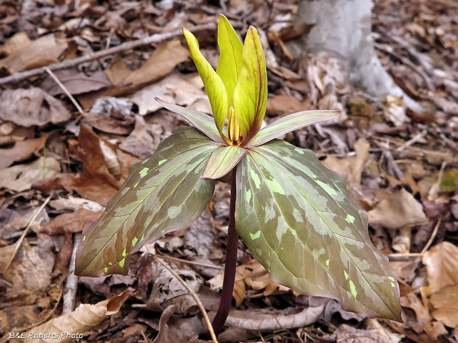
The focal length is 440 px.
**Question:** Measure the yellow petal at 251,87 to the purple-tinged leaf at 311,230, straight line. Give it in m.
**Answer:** Somewhere around 0.087 metres.

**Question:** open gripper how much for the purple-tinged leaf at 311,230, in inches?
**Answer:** 2.4 inches wide.

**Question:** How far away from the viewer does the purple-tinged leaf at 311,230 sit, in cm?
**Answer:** I'd say 24.2 centimetres.

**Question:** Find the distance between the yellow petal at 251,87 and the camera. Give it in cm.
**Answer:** 24.5 centimetres from the camera.

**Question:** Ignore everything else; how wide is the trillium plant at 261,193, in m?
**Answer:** 0.160 metres, roughly.

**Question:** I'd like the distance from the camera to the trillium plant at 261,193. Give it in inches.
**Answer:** That's 9.7 inches.

